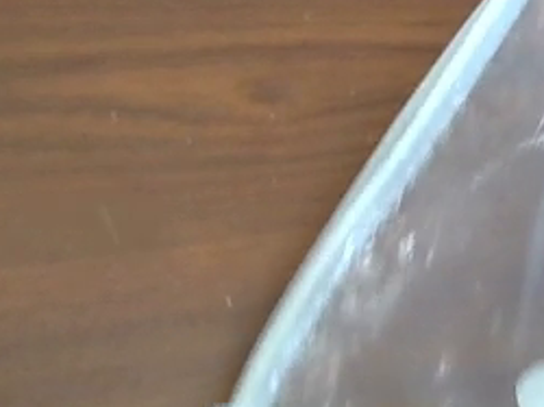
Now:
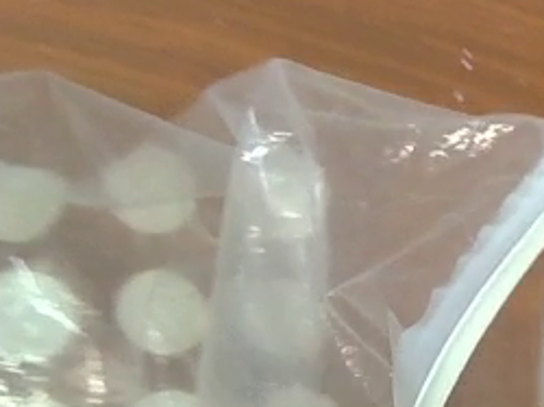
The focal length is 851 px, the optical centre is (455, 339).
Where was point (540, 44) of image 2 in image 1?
out of view
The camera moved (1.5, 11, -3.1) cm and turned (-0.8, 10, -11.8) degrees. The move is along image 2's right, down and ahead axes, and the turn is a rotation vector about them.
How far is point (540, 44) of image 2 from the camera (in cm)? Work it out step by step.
In image 1: out of view, so can't triangulate
Depth by eye ~ 46.2 cm
